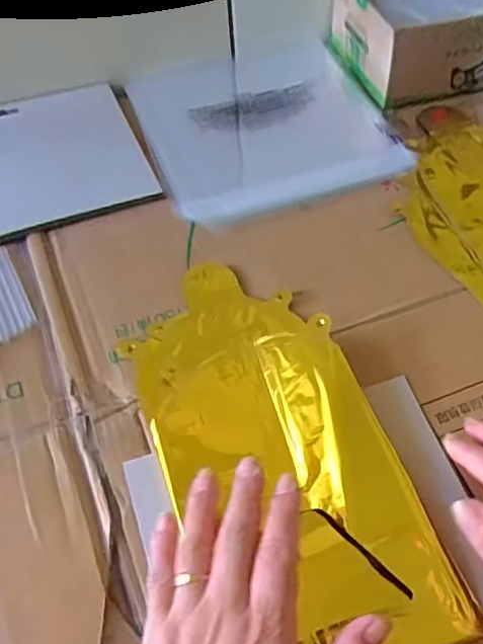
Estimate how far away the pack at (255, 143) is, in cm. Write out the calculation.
Opposite edges: (157, 166), (376, 107)
Actual size ≈ 20.6 cm
Size in pixels = √((376 - 157)² + (166 - 107)²) = 227 px
Focal length ≈ 600 px
Depth = focal length · actual size / size in pixels = 600 · 20.6 / 227 = 54.4 cm
